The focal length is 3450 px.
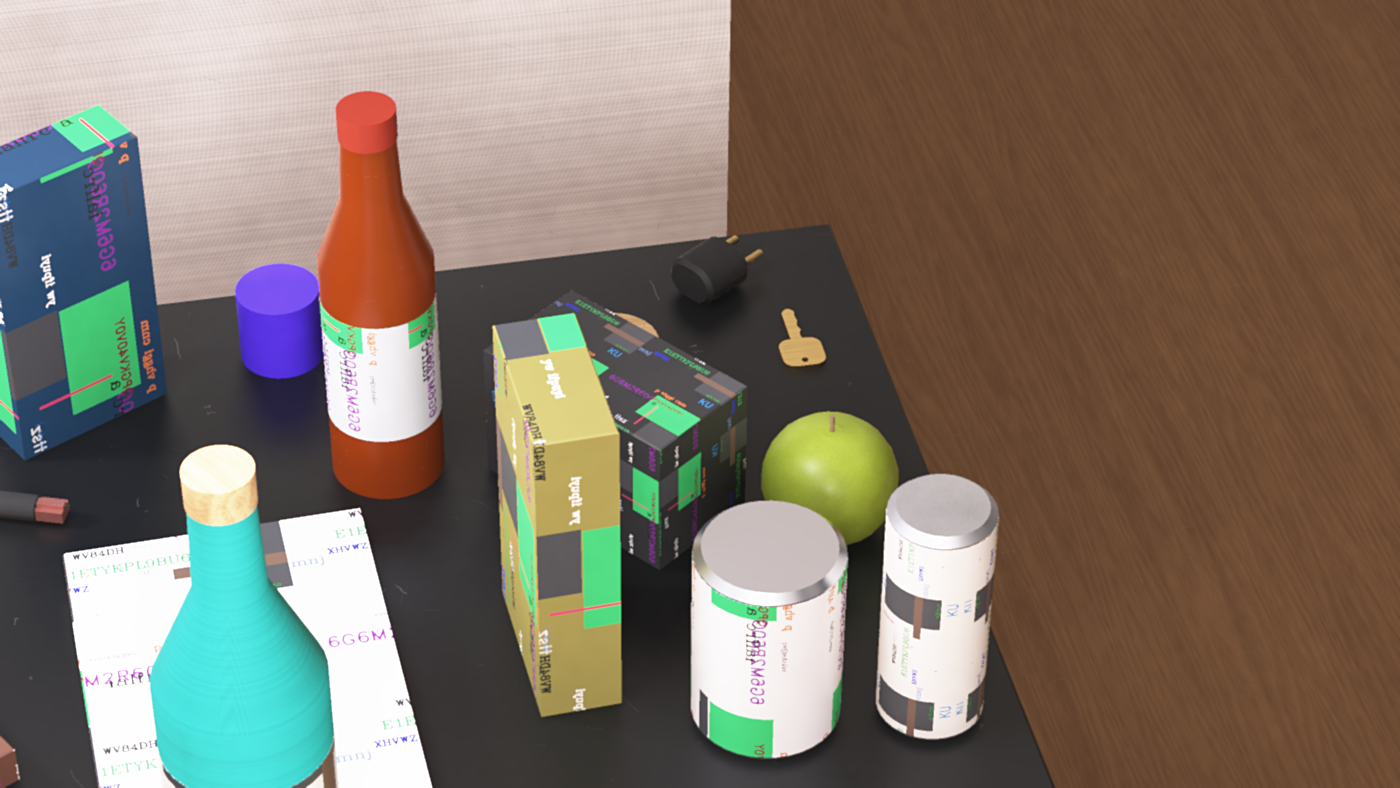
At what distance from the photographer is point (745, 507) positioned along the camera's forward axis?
1.661 meters

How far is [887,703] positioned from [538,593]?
0.183m

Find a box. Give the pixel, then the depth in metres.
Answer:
[559, 513], 1.623 metres

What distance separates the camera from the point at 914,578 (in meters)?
1.626

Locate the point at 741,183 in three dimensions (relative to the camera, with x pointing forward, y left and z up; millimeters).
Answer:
(3461, -42, 211)

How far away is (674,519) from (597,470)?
0.563 feet

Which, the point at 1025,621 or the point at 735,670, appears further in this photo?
the point at 1025,621

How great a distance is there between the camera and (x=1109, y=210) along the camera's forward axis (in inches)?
135.07

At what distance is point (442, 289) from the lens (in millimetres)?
1971

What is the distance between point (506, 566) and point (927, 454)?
142.8cm

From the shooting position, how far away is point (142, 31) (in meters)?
2.216

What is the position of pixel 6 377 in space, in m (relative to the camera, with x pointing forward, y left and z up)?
(1.821, 0.366, 0.009)

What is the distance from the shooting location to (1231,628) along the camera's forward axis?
2965 mm

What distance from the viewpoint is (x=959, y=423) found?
10.414ft

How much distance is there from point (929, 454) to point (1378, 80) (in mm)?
789

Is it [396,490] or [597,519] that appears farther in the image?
[396,490]

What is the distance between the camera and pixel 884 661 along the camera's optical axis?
5.504ft

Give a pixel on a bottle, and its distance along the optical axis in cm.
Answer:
(238,653), 142.2 cm
